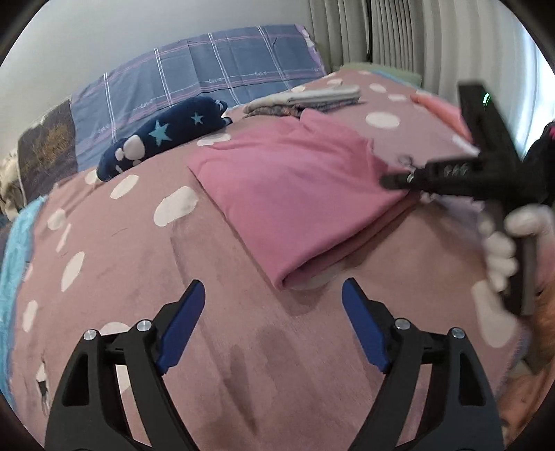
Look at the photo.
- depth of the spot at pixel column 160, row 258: 18.7 centimetres.
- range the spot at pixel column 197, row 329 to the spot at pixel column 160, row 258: 8.8 centimetres.
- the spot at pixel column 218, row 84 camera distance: 86.1 centimetres.
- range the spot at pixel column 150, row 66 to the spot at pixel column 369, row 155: 115.4 centimetres.
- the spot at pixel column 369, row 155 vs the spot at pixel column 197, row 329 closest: The spot at pixel column 197, row 329.
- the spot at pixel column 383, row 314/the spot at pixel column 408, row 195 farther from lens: The spot at pixel column 408, row 195.
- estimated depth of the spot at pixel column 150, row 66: 72.2 centimetres.
